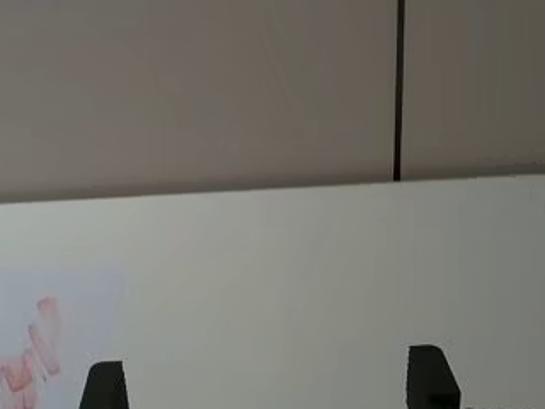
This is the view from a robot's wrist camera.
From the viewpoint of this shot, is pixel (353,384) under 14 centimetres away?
No
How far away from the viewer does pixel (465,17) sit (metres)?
0.37
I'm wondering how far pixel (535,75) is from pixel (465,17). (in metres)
0.06
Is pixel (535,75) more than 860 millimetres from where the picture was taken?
No
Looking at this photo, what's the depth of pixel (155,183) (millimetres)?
455
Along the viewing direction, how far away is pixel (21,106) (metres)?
0.42
